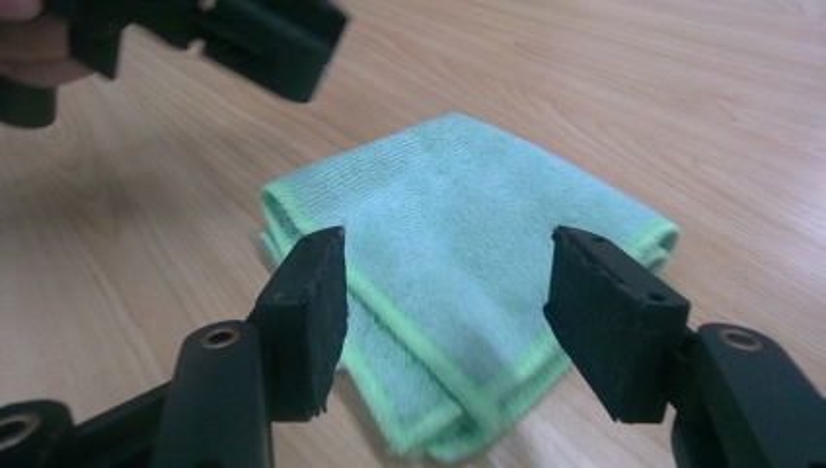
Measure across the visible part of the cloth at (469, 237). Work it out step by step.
True span ≈ 12.4 cm
Edge pixels: (402, 132), (560, 378)
Apparent span = √((560 − 402)² + (378 − 132)²) = 292 px
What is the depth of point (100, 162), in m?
0.26
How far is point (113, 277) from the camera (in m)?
0.19
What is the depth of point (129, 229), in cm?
21.3
